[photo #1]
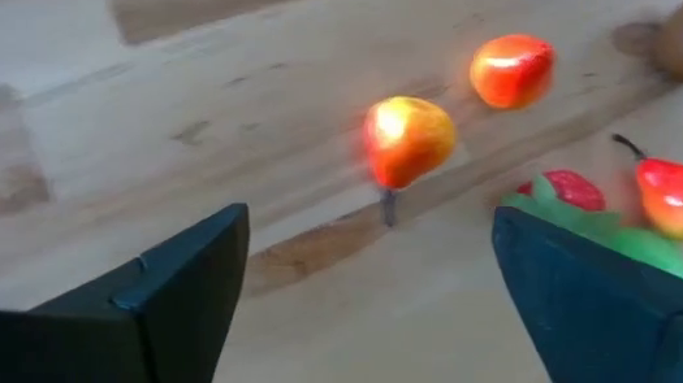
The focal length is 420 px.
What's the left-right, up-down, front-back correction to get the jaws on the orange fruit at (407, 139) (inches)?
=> 0.6 right / 0.4 up / 1.6 forward
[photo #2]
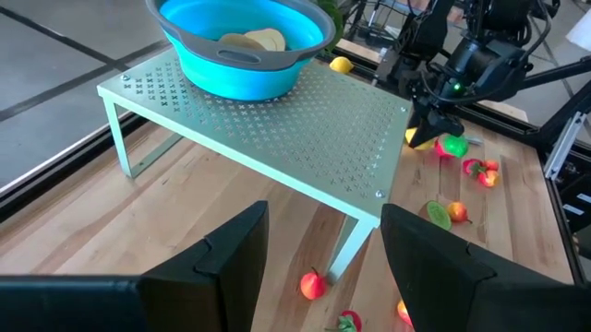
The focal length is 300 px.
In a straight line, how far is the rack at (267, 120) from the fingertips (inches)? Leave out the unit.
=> 9.2
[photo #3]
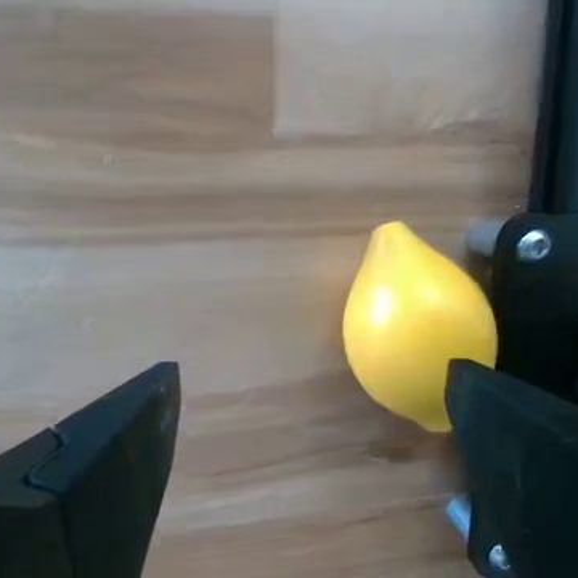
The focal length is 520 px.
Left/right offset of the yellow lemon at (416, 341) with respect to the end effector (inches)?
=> 1.2 right
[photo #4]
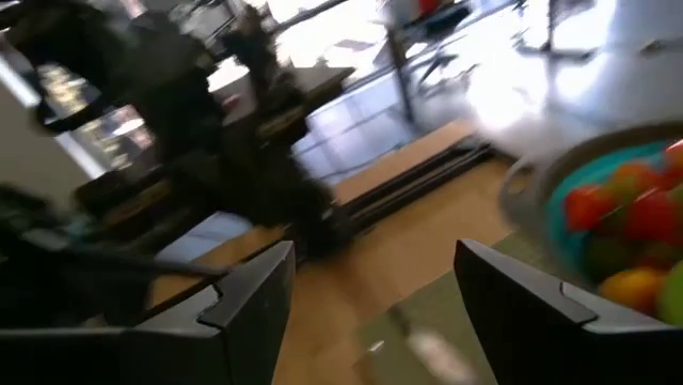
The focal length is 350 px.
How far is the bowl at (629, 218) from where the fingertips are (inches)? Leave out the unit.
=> 7.6
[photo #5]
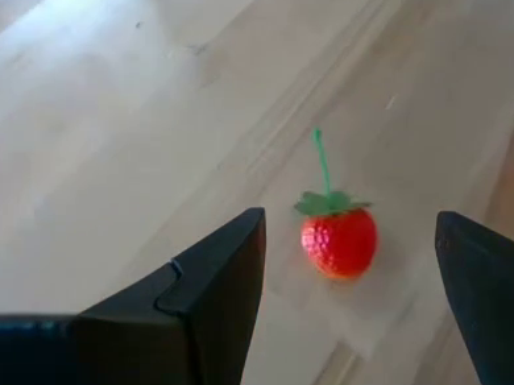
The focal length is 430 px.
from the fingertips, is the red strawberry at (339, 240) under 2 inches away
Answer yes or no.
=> Yes.
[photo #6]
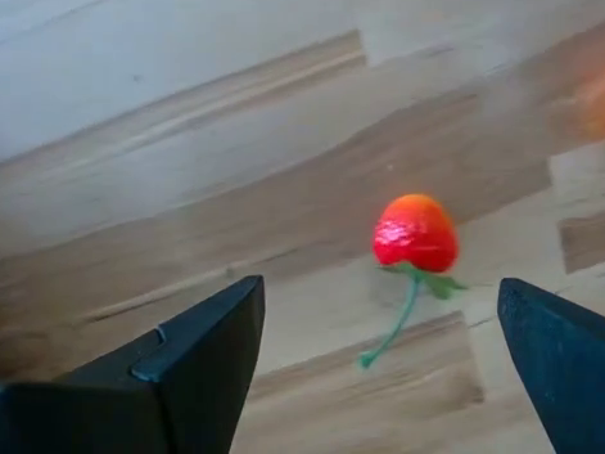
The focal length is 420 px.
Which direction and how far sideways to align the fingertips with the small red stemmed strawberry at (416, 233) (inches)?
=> 0.5 right
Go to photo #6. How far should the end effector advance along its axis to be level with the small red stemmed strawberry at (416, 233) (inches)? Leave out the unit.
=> 0.8
